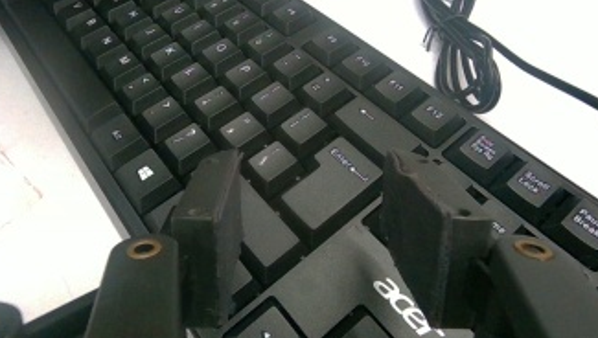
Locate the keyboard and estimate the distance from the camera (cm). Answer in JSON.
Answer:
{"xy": [192, 57], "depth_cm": 18.1}

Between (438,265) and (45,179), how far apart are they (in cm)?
16.0

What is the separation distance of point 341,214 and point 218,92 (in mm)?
71

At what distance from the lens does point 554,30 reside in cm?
21.7

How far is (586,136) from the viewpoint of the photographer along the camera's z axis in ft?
0.58

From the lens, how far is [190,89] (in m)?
0.16

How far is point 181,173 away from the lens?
0.14 metres

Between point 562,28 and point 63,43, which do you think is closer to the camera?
point 63,43

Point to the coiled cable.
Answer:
[457, 41]

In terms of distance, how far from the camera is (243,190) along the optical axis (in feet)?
0.45

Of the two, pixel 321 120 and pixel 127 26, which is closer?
pixel 321 120

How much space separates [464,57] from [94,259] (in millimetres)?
183

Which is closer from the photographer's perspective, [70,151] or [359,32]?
[70,151]

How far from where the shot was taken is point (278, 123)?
0.513 ft

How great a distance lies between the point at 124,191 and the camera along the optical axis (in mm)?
142

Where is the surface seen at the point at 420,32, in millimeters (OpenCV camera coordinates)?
(65, -74, 216)

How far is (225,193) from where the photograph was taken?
0.269ft

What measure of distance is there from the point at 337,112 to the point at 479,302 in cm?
9.2

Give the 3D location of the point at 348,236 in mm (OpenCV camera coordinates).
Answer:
(16, 22, 130)
